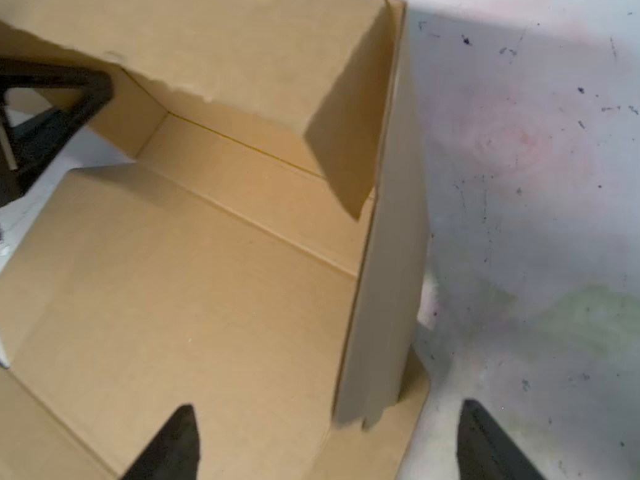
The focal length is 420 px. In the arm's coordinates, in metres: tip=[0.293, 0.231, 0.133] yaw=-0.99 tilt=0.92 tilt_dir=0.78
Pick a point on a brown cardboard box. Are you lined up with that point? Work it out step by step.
Brown cardboard box: pixel (210, 278)
Where the gripper would land if it went straight down: (380, 406)
Error right in the picture ≈ -0.095 m
Error up in the picture ≈ 0.063 m
Picture right, in the arm's axes = (cos(yaw), sin(yaw)) = (cos(-0.99), sin(-0.99)) = (0.549, -0.836)
Picture up, in the arm's axes = (-sin(yaw), cos(yaw)) = (0.836, 0.549)
Move = error right · picture right + error up · picture up = -0.095 · (0.549, -0.836) + 0.063 · (0.836, 0.549) = (0.001, 0.114) m
New position = tip + move = (0.293, 0.231) + (0.001, 0.114) = (0.294, 0.345) m
Distance to move = √(0.001² + 0.114²) = 0.114 m
Lined up (within 0.02 m)? 0.114 ≥ 0.02, so no
